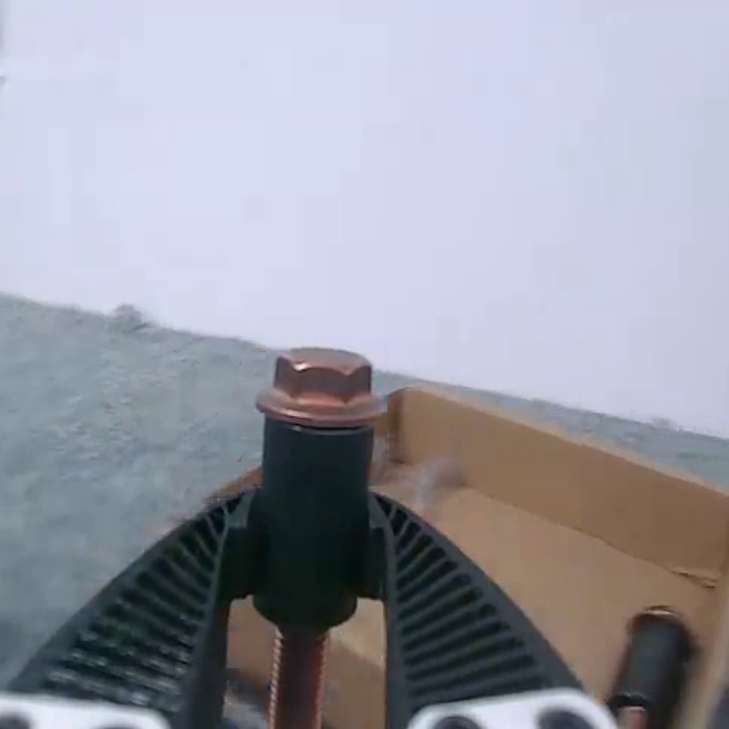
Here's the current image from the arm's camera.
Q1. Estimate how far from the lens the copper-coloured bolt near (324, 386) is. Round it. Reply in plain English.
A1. From where the picture was taken, the copper-coloured bolt near (324, 386) is about 11 centimeters away.

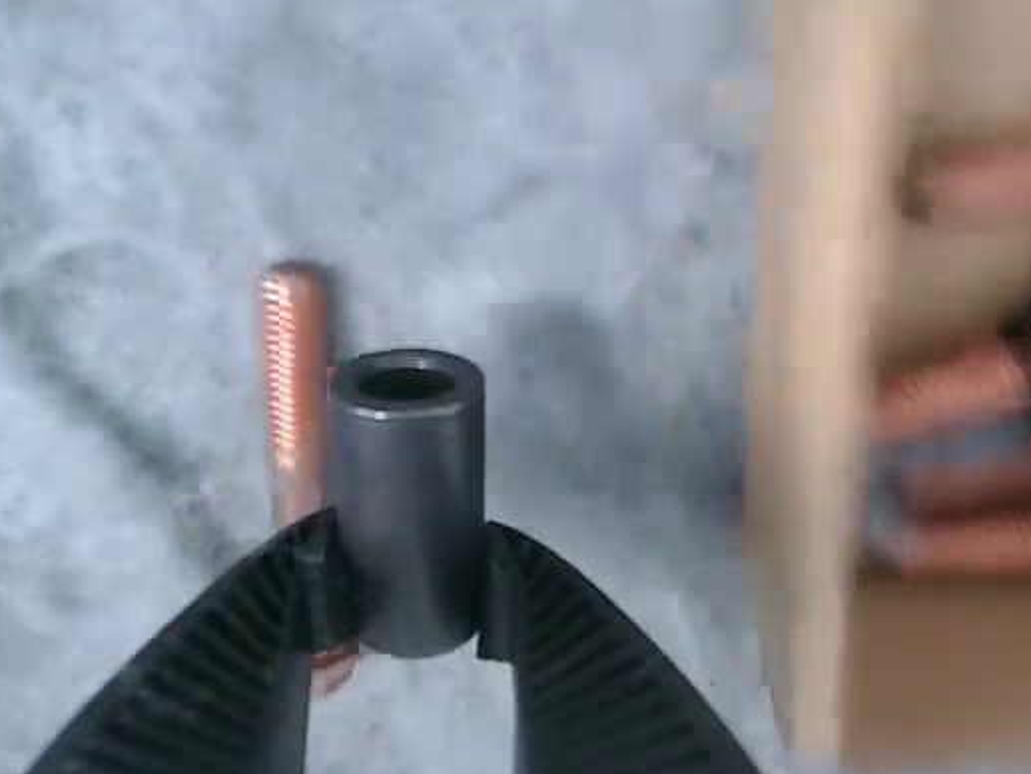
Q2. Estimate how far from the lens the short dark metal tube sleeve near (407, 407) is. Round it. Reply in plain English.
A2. From where the picture was taken, the short dark metal tube sleeve near (407, 407) is about 10 centimeters away.

